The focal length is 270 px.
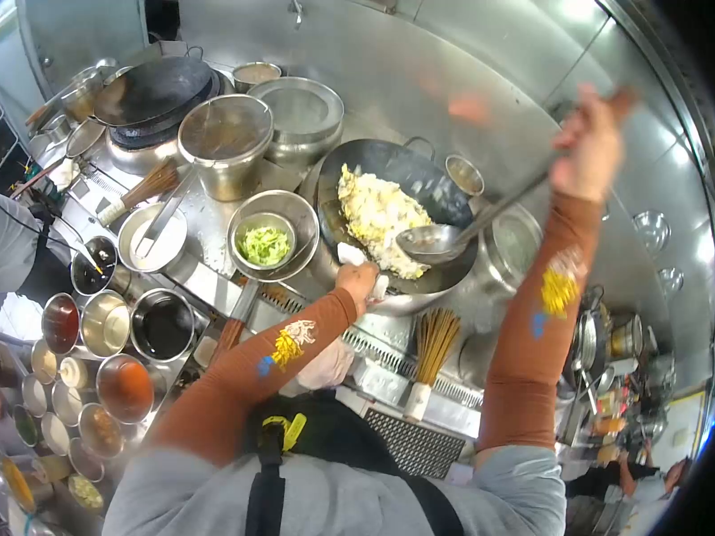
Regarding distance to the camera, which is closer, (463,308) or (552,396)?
(552,396)

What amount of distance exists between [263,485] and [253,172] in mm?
680

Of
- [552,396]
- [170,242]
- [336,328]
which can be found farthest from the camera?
[170,242]

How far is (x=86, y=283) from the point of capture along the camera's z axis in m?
0.45

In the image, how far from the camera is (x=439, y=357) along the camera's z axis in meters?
0.69

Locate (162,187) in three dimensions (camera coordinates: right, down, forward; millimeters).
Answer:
(-553, -239, 618)

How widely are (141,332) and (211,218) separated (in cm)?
37.7

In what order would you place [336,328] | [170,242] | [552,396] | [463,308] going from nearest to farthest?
[552,396], [336,328], [170,242], [463,308]

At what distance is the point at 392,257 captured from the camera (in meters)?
0.65

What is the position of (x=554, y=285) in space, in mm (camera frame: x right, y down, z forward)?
(210, 17, 233)

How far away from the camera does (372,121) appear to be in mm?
1014

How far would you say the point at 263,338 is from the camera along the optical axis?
0.34m

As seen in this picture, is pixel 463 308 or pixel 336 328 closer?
pixel 336 328

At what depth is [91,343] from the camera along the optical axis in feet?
1.30

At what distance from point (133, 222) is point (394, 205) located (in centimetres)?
66.5

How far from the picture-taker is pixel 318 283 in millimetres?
752

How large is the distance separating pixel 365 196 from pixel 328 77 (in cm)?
71.3

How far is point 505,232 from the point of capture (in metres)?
0.89

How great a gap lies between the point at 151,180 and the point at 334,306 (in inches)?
26.04

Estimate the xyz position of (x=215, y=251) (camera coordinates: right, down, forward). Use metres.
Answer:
(-0.371, -0.044, 0.652)

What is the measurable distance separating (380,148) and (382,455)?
2.359 ft

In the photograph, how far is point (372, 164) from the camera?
2.336ft
